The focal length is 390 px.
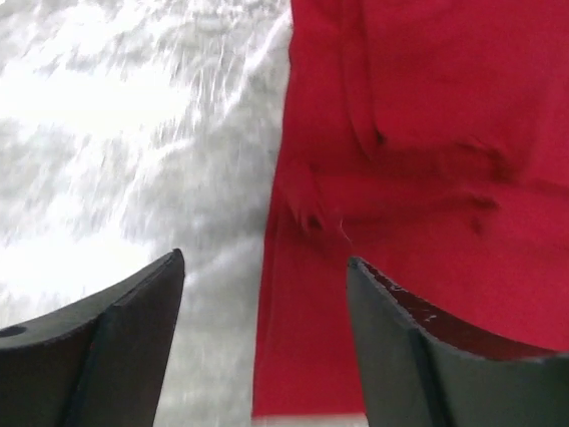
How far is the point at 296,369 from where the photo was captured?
255 millimetres

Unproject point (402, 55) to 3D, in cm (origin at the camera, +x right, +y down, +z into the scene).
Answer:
(6.7, -9.0, 22.3)

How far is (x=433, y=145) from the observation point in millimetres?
239

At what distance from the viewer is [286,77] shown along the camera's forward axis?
22.0 centimetres

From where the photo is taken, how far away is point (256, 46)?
0.214m

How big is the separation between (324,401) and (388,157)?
0.167m

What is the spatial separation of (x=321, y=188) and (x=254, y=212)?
0.041 meters

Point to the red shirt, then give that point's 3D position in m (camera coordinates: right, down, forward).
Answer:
(432,124), at (0.089, -0.053, 0.236)

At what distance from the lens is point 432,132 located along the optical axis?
23.7 cm

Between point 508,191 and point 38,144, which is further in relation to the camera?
point 508,191

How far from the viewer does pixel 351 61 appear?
0.219 meters

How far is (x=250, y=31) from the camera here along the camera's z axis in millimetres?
212

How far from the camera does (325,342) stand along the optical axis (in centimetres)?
25.4

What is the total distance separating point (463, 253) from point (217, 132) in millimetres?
176

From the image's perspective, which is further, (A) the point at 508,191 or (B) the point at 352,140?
(A) the point at 508,191

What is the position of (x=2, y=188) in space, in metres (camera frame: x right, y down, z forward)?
(-0.148, -0.013, 0.202)

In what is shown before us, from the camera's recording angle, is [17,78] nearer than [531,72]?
Yes

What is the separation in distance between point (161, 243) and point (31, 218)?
0.069 m
